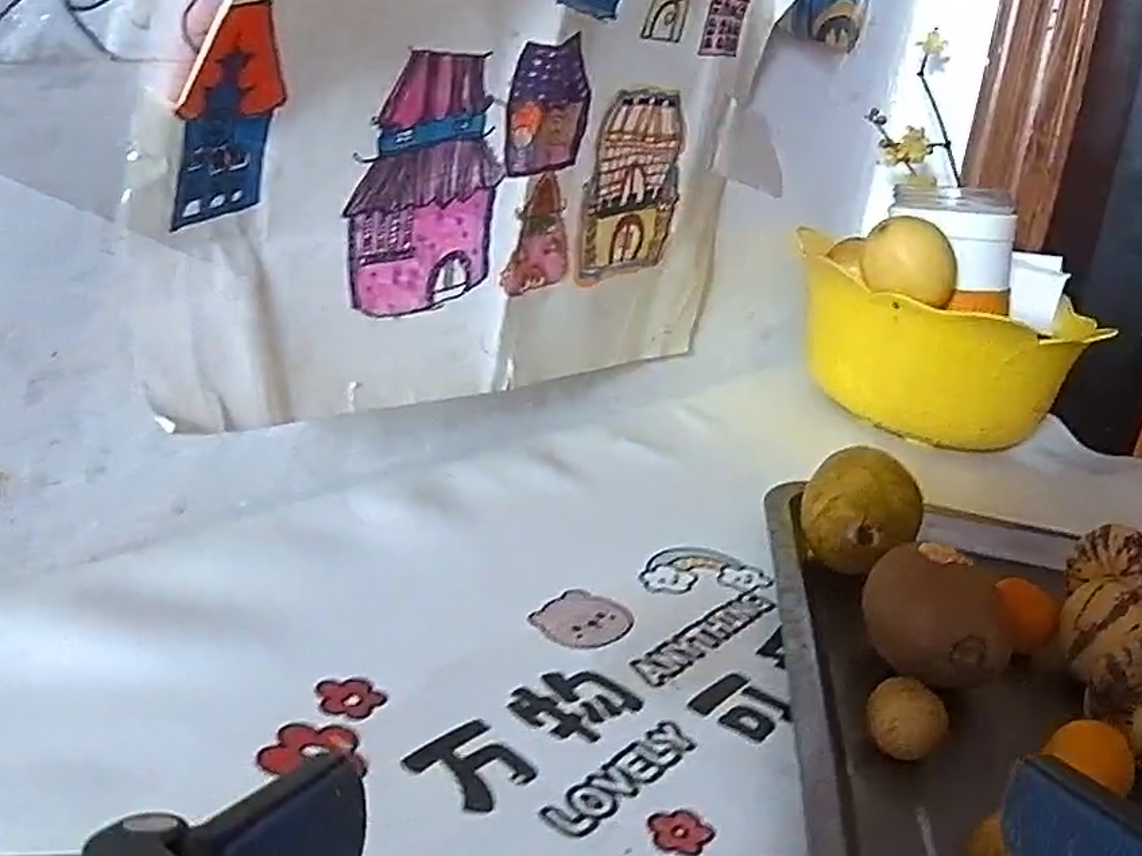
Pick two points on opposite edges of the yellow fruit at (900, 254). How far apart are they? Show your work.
Real span ≈ 5.7 cm
Edge pixels: (862, 243), (958, 272)
Apparent span = √((958 − 862)² + (272 − 243)²) = 100 px
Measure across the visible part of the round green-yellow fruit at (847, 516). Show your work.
Real span ≈ 5.7 cm
Edge pixels: (802, 547), (911, 475)
Apparent span = √((911 − 802)² + (547 − 475)²) = 131 px
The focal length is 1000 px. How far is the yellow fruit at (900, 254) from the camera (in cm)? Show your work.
Distance from the camera = focal length × real span / apparent span = 1000 × 5.7 / 100 = 57.0 cm
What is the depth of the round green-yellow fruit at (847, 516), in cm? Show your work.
Distance from the camera = focal length × real span / apparent span = 1000 × 5.7 / 131 = 43.5 cm
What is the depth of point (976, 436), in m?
0.604
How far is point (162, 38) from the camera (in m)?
0.266
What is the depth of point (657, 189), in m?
0.515
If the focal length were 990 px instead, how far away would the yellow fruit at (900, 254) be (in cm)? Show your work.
Distance from the camera = focal length × real span / apparent span = 990 × 5.7 / 100 = 56.4 cm
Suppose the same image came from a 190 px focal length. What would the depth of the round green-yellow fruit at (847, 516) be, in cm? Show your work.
Distance from the camera = focal length × real span / apparent span = 190 × 5.7 / 131 = 8.3 cm
